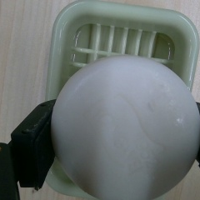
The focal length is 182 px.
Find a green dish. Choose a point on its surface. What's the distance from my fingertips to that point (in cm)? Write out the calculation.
Where the fingertips would meet: pixel (120, 112), depth ≈ 11.4 cm
Green dish: pixel (62, 53), depth ≈ 10.4 cm
Ahead = object depth - fingertip depth = 10.4 - 11.4 = -1.0 cm
Right of the fingertips ≈ -3.4 cm
Down from the fingertips ≈ -3.4 cm
Straight-line distance = √(ahead² + right² + down²) = √((-1.0)² + (-3.4)² + (-3.4)²) = 4.9 cm
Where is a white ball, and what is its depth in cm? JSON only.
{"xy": [124, 128], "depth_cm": 6.8}
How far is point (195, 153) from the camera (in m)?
0.073
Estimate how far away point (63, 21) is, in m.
0.100
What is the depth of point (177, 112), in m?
0.068
